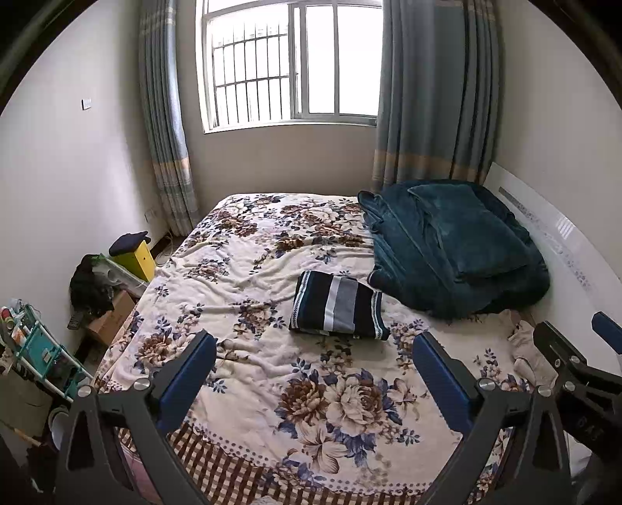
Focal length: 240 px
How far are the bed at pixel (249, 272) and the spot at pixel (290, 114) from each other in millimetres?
roughly 1461mm
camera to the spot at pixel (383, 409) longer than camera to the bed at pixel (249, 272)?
no
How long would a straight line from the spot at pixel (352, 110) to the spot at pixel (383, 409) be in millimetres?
roughly 1979mm
